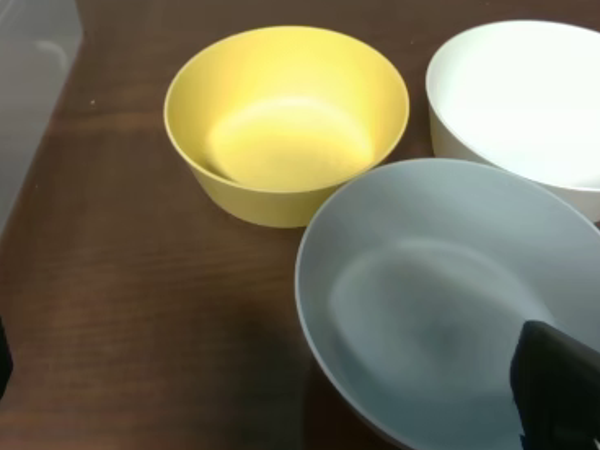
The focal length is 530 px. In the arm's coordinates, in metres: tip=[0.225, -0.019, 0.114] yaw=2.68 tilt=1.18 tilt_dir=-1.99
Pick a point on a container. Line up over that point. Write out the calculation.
Container: at (447, 255)
Spot straight below the gripper: below the image
Gap right in the image ≈ 0.078 m
Gap up in the image ≈ 0.098 m
Image right, in the arm's axes = (cos(yaw), sin(yaw)) = (cos(2.68), sin(2.68)) = (-0.895, 0.445)
Image up, in the arm's axes = (-sin(yaw), cos(yaw)) = (-0.445, -0.895)
Move = gap right × image right + gap up × image up = 0.078 × (-0.895, 0.445) + 0.098 × (-0.445, -0.895) = (-0.113, -0.053) m
Goal = tip + move = (0.225, -0.019) + (-0.113, -0.053) = (0.112, -0.072) m
Distance to move = √((-0.113)² + (-0.053)²) = 0.125 m
Lined up to begin with (within 0.02 m)? 0.125 ≥ 0.02, so no
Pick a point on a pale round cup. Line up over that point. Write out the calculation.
Pale round cup: at (560, 108)
Spot straight below the gripper: below the image
Gap right in the image ≈ 0.161 m
Gap up in the image ≈ 0.188 m
Image right, in the arm's axes = (cos(yaw), sin(yaw)) = (cos(2.68), sin(2.68)) = (-0.895, 0.445)
Image up, in the arm's axes = (-sin(yaw), cos(yaw)) = (-0.445, -0.895)
Move = gap right × image right + gap up × image up = 0.161 × (-0.895, 0.445) + 0.188 × (-0.445, -0.895) = (-0.228, -0.097) m
Goal = tip + move = (0.225, -0.019) + (-0.228, -0.097) = (-0.003, -0.116) m
Distance to move = √((-0.228)² + (-0.097)²) = 0.248 m
Lined up to begin with (within 0.02 m)? 0.248 ≥ 0.02, so no
